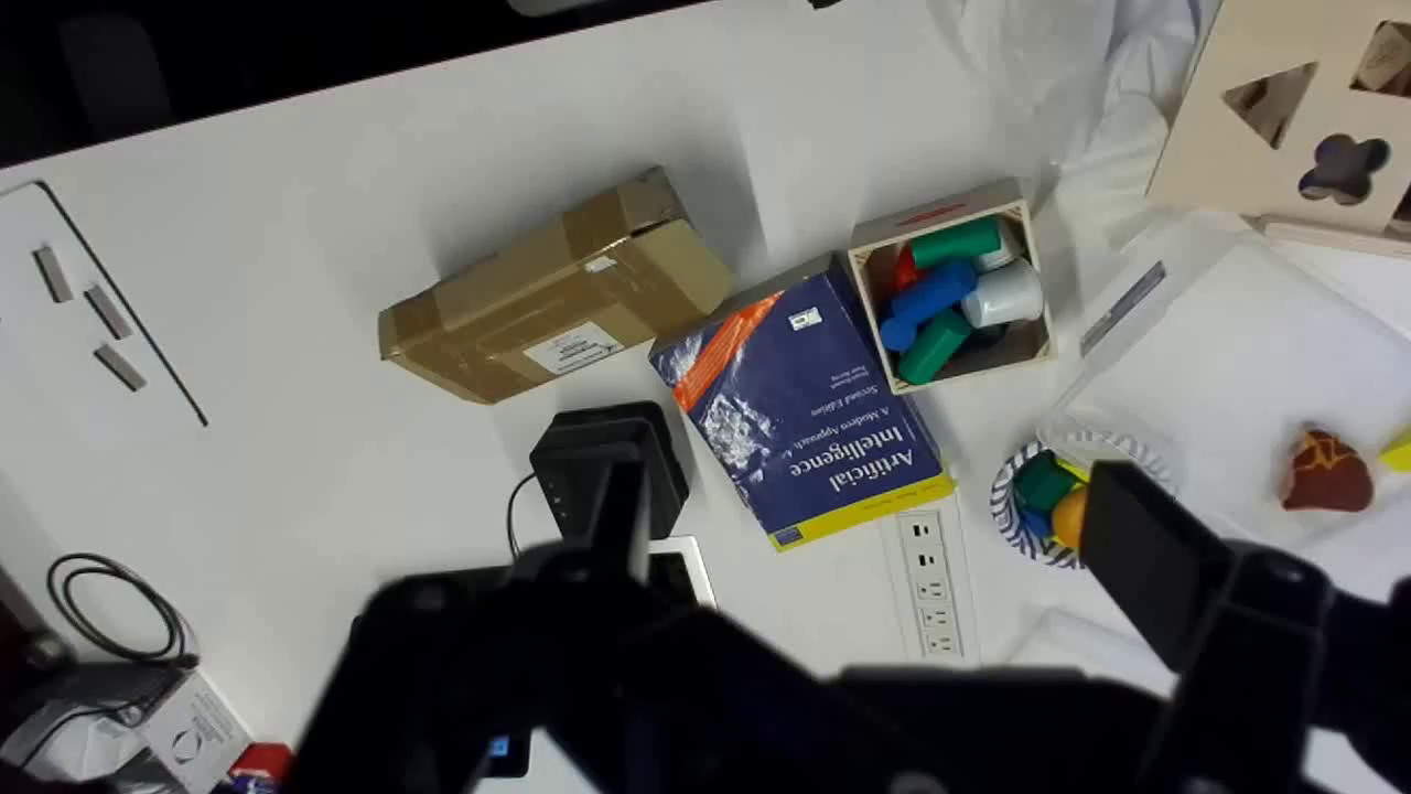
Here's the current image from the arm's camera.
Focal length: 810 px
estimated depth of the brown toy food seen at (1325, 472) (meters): 0.64
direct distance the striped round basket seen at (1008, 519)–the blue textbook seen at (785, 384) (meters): 0.24
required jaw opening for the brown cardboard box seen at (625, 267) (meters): 0.11
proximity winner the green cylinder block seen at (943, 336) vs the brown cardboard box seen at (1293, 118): brown cardboard box
